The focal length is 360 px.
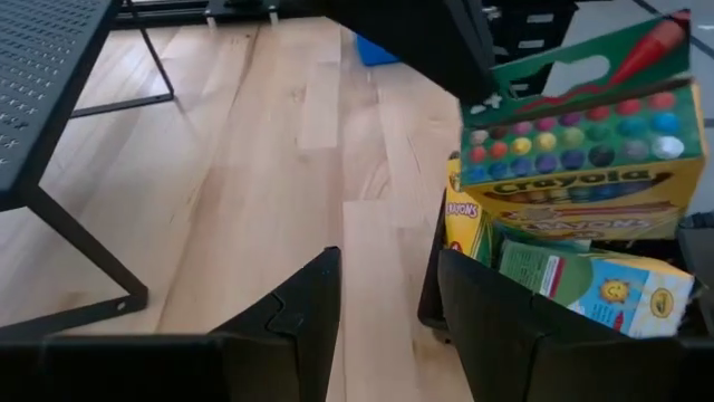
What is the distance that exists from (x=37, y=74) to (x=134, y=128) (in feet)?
0.661

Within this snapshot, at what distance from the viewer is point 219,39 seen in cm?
58.2

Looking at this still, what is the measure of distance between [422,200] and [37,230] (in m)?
0.357

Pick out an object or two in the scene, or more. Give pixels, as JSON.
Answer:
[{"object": "black tray", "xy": [431, 293]}]

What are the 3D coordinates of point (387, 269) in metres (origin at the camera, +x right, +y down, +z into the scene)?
(0.022, 0.052, 0.287)

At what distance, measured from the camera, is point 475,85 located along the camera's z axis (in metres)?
0.132

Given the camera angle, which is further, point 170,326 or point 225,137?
point 225,137

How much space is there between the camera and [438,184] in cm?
34.7

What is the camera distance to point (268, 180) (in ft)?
1.183

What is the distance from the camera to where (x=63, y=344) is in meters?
0.035

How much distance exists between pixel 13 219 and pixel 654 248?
515mm

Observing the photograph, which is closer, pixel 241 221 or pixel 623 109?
pixel 623 109

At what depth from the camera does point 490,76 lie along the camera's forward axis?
0.431ft

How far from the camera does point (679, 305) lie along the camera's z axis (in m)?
0.160

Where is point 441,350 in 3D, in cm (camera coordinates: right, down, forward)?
(5.5, 9.9, 24.3)

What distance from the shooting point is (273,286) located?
11.08 inches

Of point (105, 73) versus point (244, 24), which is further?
point (244, 24)

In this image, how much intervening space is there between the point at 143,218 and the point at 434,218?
0.881ft
